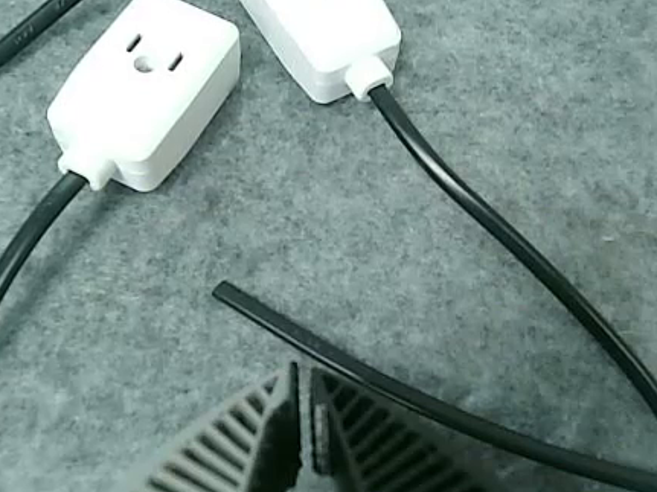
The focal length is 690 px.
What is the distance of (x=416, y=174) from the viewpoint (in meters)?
0.187

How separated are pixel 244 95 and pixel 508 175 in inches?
3.02

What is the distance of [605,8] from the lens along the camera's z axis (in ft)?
0.714

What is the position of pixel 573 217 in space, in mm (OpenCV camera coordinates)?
(67, -8, 185)

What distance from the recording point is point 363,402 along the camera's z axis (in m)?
0.115

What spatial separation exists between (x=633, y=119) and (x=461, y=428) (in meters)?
0.109

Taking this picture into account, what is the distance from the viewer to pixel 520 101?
0.200 metres

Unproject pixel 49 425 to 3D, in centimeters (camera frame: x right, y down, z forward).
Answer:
(-6.2, 4.0, 15.6)

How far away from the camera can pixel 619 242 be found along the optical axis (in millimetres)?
183

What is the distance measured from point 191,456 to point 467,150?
12.3cm

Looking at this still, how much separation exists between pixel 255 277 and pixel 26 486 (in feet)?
0.221

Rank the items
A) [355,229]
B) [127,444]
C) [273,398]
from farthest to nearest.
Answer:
[355,229], [127,444], [273,398]

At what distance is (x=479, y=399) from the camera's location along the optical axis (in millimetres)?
163

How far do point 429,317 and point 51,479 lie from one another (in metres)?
0.093

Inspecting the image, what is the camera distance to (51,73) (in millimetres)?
194

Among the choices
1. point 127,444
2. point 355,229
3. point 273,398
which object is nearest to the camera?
point 273,398

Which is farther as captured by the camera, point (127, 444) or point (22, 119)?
point (22, 119)

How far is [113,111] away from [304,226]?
0.053m

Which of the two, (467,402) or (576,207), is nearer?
(467,402)

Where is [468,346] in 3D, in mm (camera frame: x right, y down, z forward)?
(35, 25, 168)

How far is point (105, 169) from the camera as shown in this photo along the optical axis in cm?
16.5

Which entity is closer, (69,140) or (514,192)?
(69,140)

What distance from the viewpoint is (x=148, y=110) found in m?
0.167
